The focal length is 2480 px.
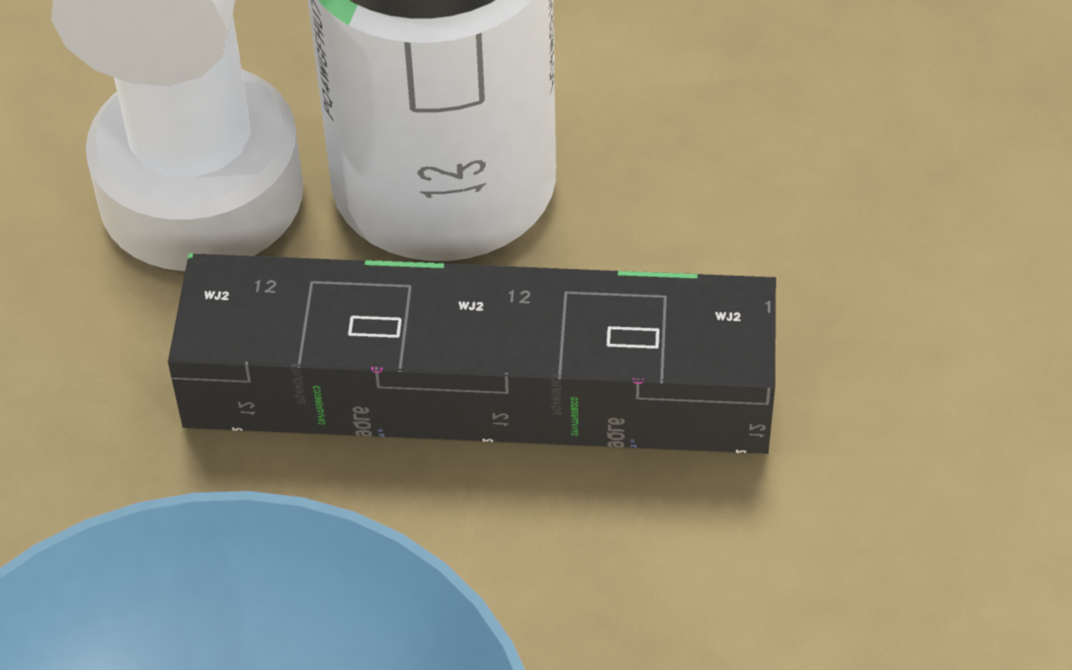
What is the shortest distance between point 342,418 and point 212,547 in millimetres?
82

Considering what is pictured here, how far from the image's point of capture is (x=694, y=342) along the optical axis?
77.1 cm

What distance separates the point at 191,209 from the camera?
0.812 meters

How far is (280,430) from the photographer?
796 mm

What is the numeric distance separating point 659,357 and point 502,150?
0.088m

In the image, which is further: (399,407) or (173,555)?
(399,407)

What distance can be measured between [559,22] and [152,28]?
0.202 m

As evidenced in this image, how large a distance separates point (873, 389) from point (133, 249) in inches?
9.90

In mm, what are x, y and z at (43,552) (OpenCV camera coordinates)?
(-140, 62, 703)

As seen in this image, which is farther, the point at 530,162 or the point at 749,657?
the point at 530,162

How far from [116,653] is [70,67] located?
0.855ft

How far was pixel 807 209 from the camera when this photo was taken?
85.1 cm

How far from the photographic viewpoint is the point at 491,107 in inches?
30.67

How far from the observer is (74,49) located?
76.1cm

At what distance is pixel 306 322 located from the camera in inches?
30.62

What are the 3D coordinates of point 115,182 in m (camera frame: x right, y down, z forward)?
(-0.139, -0.050, 0.818)

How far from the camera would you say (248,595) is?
728 mm

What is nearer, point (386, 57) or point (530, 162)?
point (386, 57)

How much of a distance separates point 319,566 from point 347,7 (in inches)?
6.70

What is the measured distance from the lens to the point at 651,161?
0.865 meters

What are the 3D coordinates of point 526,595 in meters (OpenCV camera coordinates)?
(-0.003, 0.080, 0.759)
